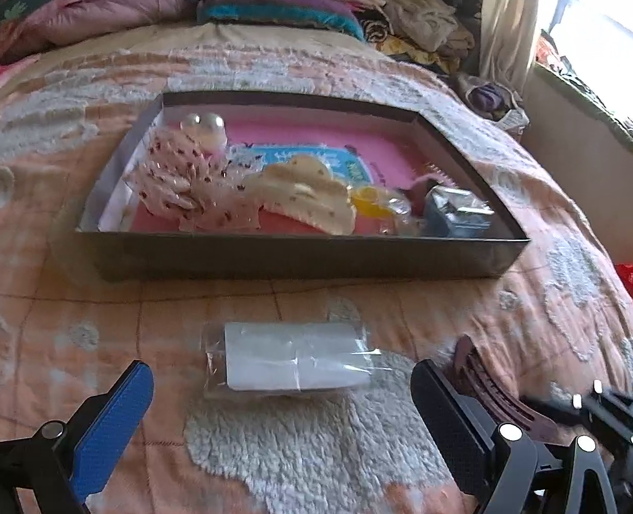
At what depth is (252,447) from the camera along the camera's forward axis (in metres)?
0.124

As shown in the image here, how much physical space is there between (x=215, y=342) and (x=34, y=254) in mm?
148

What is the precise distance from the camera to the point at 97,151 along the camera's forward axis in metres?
0.240

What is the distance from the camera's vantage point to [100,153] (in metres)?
0.239

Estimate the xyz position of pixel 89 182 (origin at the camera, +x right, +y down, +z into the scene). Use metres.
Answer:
(-0.184, -0.066, 0.208)

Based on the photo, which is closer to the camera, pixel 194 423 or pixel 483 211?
pixel 194 423

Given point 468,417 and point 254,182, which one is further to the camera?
point 254,182

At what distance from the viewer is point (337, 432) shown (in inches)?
5.47

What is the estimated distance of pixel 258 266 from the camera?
0.562 ft

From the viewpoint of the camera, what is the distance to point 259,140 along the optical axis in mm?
293

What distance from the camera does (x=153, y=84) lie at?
0.370 meters

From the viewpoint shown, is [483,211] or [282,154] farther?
[282,154]

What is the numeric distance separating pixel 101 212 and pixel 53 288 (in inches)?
2.25

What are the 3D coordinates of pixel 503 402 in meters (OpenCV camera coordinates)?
(0.122, 0.089, 0.161)

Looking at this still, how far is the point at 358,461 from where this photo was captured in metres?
0.131

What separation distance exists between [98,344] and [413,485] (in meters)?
0.180

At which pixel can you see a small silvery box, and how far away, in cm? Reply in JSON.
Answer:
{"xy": [459, 212], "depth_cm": 20.1}

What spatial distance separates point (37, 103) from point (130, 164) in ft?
1.170
